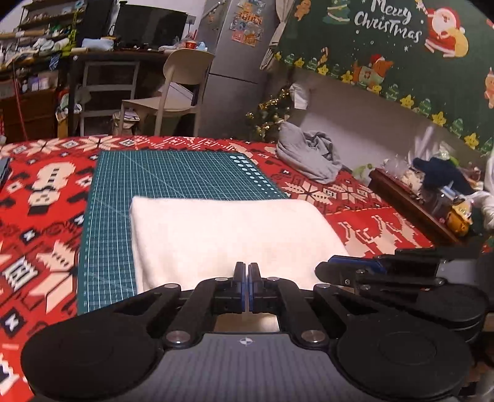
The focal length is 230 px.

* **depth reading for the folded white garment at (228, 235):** 0.190 m.
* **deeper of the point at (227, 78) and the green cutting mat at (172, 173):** The point at (227, 78).
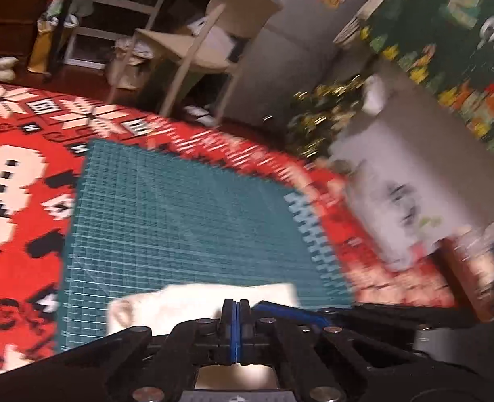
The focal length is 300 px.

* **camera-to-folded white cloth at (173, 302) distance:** 0.152 m.
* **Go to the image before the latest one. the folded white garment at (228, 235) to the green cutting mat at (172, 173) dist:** 0.201 m.
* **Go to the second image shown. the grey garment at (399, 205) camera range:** 0.508 m.
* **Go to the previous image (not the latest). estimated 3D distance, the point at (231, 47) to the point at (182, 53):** 0.717 m.
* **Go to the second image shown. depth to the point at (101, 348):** 0.077 m.
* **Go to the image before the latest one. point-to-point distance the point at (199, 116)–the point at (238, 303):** 1.317 m.
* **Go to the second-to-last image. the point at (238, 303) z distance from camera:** 0.097 m.
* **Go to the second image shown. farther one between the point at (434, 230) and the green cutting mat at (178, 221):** The point at (434, 230).
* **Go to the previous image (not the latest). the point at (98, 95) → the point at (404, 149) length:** 2.087 m.
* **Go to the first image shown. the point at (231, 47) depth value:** 1.324 m.
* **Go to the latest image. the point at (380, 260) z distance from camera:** 0.418 m.
